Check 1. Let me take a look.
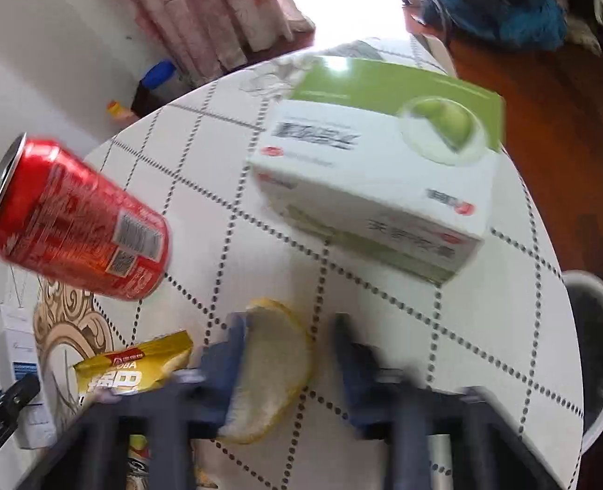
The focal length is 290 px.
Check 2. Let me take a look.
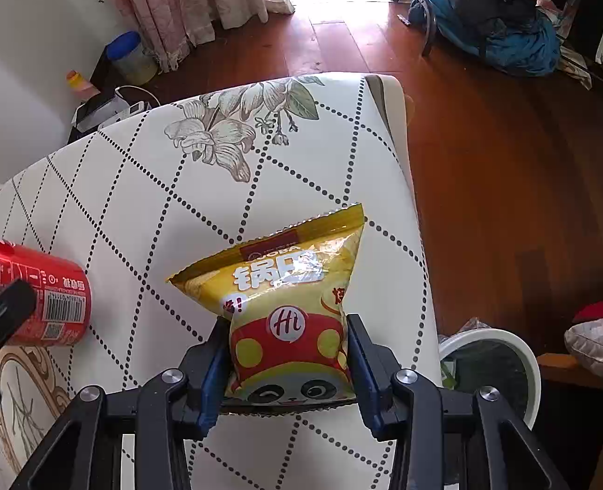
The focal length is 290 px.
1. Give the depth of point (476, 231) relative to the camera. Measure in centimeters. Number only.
59.8
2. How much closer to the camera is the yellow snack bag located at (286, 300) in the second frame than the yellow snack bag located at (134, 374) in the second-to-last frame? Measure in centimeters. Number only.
2.4
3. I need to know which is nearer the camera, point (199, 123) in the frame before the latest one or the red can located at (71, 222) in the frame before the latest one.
red can located at (71, 222) in the frame before the latest one
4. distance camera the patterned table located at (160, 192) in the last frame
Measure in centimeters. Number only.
17.8
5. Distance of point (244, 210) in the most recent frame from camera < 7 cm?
No.
